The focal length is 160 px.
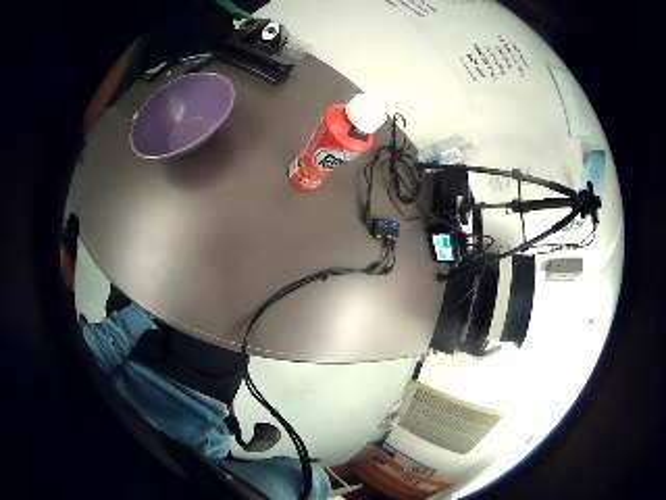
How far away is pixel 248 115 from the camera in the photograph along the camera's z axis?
8.78 inches

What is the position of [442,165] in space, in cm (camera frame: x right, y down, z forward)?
(35.0, -25.3, 43.3)

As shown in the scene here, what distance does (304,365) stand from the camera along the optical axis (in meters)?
1.099

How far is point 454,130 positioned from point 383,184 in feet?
1.117

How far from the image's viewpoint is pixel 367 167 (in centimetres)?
36.5

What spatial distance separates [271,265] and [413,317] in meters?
0.436

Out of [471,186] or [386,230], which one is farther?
[471,186]

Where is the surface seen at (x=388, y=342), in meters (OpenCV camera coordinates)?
(0.136, 0.276, 0.367)

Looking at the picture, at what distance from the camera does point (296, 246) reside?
265mm

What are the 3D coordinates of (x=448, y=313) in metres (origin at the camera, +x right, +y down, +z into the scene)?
(0.540, 0.356, 0.622)

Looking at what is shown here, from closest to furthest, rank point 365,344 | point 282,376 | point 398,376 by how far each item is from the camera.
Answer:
point 365,344 < point 282,376 < point 398,376

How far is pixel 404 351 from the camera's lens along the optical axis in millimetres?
403

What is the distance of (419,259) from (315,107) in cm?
51.2

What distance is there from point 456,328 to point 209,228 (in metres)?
0.946

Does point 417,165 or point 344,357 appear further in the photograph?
point 417,165

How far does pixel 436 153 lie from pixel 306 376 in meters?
1.750

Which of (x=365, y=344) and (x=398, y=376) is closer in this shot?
(x=365, y=344)

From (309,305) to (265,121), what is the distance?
362 mm

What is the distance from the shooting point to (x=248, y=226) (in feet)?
0.738

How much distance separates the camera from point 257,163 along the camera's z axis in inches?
9.26

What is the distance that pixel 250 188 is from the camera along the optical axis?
9.01 inches

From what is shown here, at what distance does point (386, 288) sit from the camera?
372 millimetres

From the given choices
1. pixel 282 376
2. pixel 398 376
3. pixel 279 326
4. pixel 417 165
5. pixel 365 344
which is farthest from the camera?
pixel 398 376
